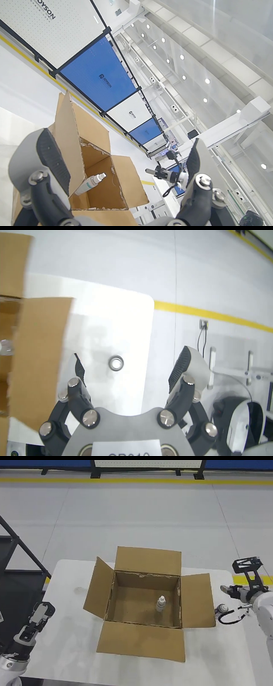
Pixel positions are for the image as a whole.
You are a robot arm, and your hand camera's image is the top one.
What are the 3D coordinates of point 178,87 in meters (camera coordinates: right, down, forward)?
(2.085, -1.241, 7.668)

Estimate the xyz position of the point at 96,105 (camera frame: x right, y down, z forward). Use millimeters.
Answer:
(-919, -167, 3369)

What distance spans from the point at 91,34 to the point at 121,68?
0.824 metres

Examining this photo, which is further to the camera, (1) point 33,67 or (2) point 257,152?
(2) point 257,152

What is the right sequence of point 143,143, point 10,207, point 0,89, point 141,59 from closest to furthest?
point 10,207 < point 0,89 < point 143,143 < point 141,59

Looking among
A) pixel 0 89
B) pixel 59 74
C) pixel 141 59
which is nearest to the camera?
pixel 0 89

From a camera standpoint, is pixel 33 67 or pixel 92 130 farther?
pixel 33 67

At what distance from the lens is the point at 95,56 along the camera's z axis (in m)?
2.552

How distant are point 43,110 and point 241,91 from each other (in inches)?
244.42

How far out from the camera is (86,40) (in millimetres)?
2298

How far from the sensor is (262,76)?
4.803 meters

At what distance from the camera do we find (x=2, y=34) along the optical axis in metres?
1.741

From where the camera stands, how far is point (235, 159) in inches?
256.26

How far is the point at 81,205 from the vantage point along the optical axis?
1.593ft

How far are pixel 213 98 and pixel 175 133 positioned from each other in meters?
2.137

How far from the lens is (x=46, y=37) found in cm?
202.4

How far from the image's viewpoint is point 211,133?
5174 mm

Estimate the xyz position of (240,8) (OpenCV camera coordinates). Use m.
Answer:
(2.822, -2.847, 4.258)

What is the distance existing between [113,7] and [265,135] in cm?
812.6

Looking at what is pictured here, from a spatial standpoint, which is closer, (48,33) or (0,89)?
(0,89)

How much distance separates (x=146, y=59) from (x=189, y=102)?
2.966m

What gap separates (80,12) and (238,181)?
312.41 inches

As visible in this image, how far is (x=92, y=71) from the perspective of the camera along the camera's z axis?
2.712m
